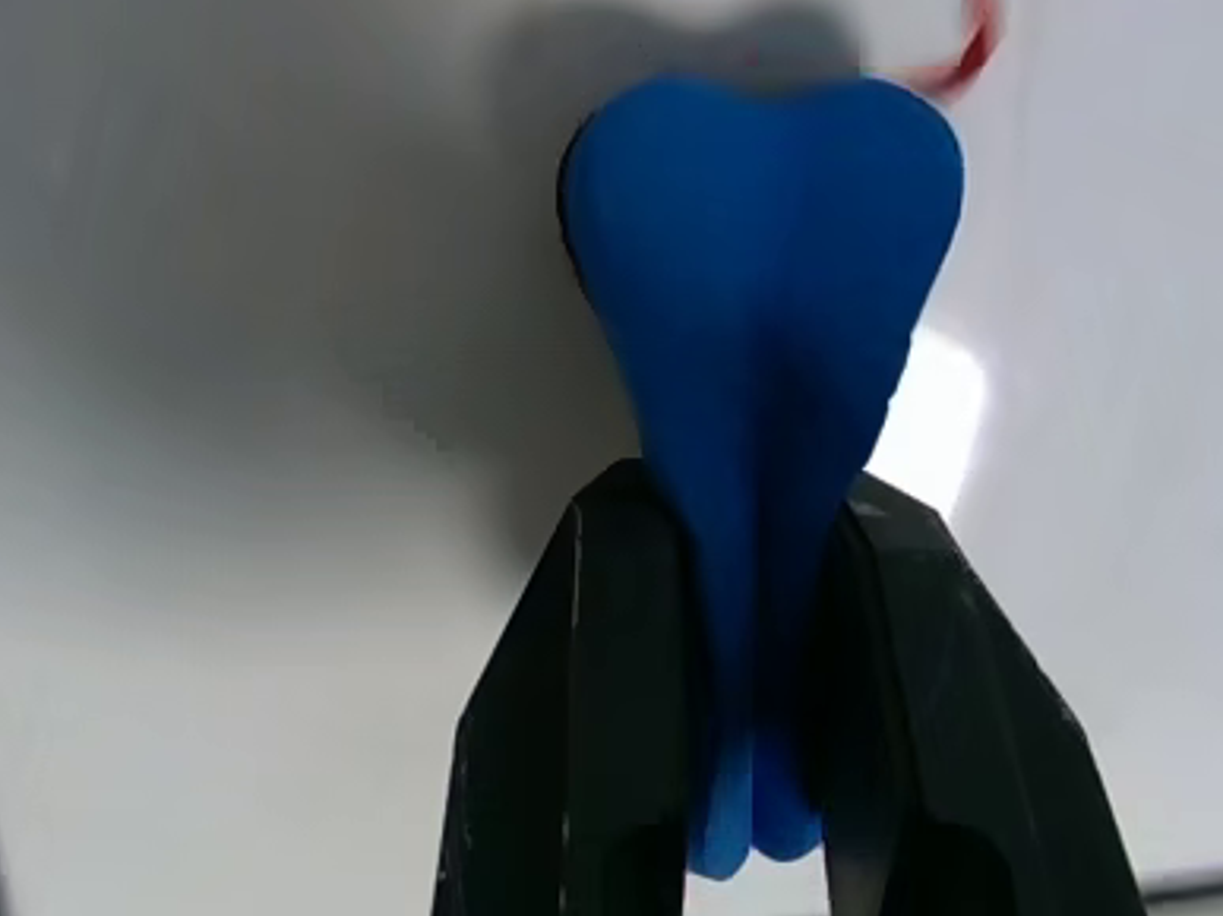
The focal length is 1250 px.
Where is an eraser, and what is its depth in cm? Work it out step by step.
Position in the image: (756, 326)
Edges: (761, 96), (761, 851)
Size in pixels = 851 − 96 = 755 px
Real size ≈ 6.8 cm
Distance = focal length × real size / size in pixels = 1250 × 6.8 / 755 = 11.3 cm
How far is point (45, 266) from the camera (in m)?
0.124
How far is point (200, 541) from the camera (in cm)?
14.1
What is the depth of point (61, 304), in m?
0.126
